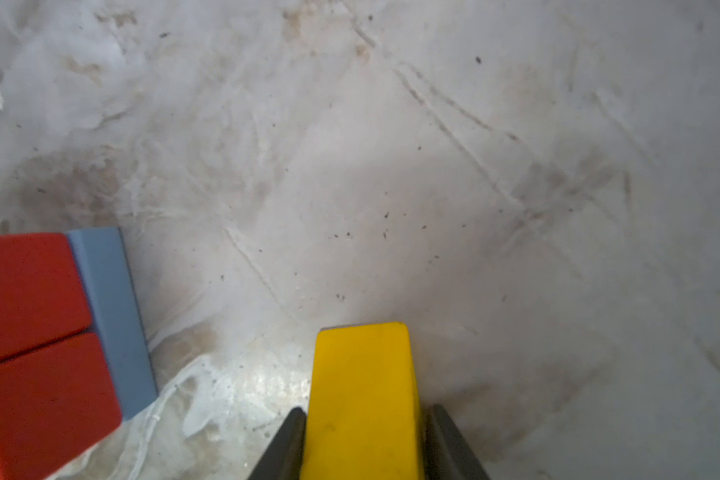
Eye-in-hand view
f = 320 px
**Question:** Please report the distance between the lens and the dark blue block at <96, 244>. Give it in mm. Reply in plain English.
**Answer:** The dark blue block at <96, 244> lies at roughly 106 millimeters from the camera.

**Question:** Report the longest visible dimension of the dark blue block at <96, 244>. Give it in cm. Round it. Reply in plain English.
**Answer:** Judging from the image, the dark blue block at <96, 244> is about 6 centimeters long.

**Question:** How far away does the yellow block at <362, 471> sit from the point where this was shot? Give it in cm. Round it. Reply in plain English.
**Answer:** The depth of the yellow block at <362, 471> is 8 centimeters.

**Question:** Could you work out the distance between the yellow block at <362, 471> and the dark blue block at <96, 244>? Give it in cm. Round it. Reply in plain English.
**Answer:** Going straight from the yellow block at <362, 471> to the dark blue block at <96, 244> covers 11 centimeters.

